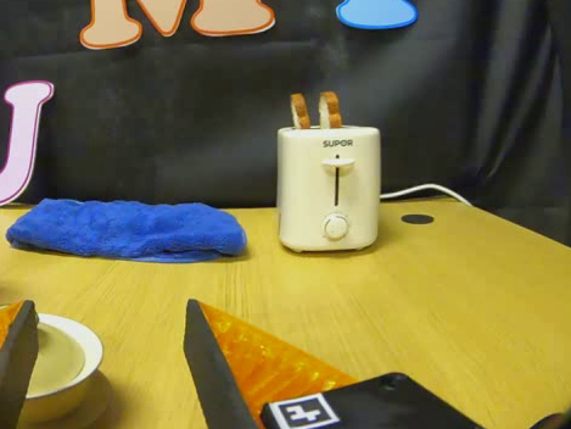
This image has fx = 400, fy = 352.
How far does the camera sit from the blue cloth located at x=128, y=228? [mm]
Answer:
Maybe 482 millimeters.
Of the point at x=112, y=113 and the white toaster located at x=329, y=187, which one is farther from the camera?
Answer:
The more distant is the point at x=112, y=113.
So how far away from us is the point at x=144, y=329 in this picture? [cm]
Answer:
Maybe 29.9 centimeters.
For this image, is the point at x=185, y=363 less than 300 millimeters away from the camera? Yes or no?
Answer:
Yes.
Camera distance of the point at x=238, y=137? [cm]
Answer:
It's roughly 67.9 centimeters from the lens.
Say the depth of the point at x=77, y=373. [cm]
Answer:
15.7 centimeters from the camera.
